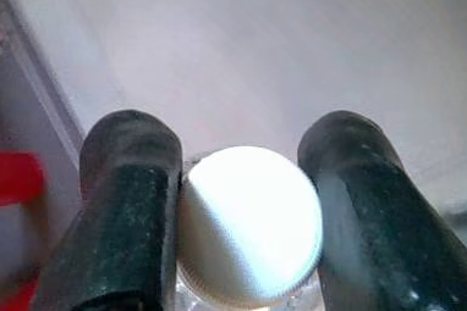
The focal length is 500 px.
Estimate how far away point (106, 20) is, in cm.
72.6
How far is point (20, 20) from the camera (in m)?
0.766
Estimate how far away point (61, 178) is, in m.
0.758
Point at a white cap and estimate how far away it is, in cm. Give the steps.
Location: (248, 243)
Edge pixels: (248, 308), (252, 147)
Apparent span = √((252 - 248)² + (308 - 147)²) = 161 px
True span ≈ 2.6 cm
Distance = focal length × true span / apparent span = 500 × 2.6 / 161 = 8.1 cm
